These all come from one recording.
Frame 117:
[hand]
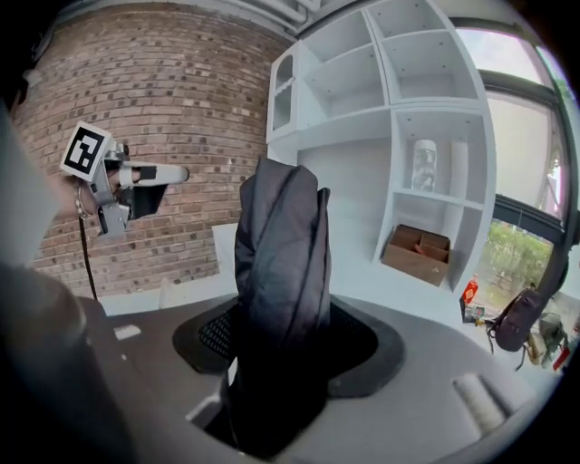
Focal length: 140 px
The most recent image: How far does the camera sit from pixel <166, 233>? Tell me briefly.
The distance between the lens and pixel <166, 233> is 63.8 cm.

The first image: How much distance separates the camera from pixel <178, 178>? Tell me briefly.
Relative to the camera, pixel <178, 178> sits at a depth of 16.6 cm.

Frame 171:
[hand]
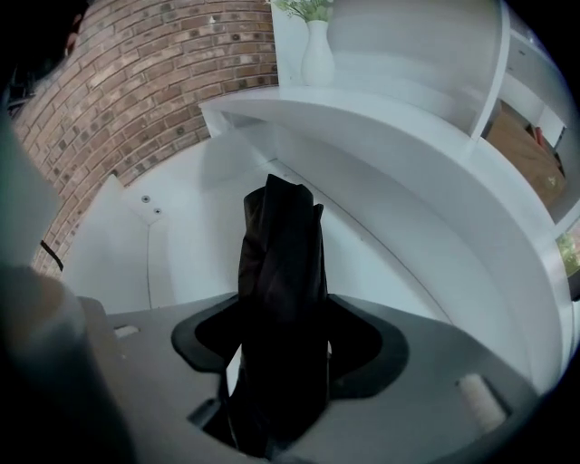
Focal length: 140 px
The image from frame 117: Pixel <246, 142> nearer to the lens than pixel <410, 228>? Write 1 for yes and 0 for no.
0

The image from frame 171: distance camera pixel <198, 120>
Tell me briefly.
The camera sees pixel <198, 120> at a depth of 45.3 cm.

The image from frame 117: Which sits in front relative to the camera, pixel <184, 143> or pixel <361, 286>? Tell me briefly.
Checking pixel <184, 143> against pixel <361, 286>, the one with less depth is pixel <361, 286>.

